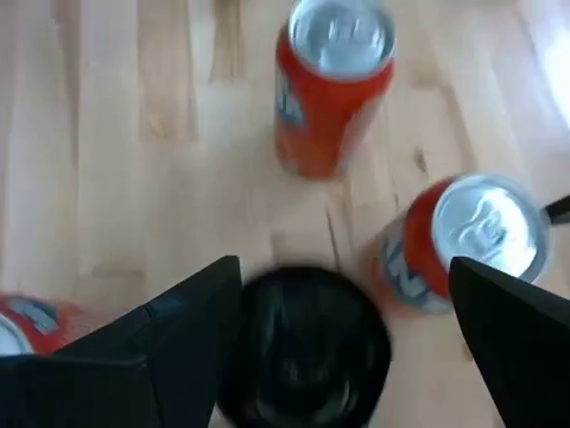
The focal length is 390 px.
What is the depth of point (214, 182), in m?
0.288
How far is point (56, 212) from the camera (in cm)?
26.9
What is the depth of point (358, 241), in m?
0.287
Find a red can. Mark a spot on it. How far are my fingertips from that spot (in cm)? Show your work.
Where the fingertips would meet: pixel (356, 277), depth ≈ 10.9 cm
Red can: pixel (335, 46), depth ≈ 19.1 cm
Ahead = object depth - fingertip depth = 19.1 - 10.9 = 8.2 cm
Right of the fingertips ≈ -0.2 cm
Down from the fingertips ≈ -9.9 cm
Straight-line distance = √(ahead² + right² + down²) = √(8.2² + (-0.2)² + (-9.9)²) = 12.9 cm
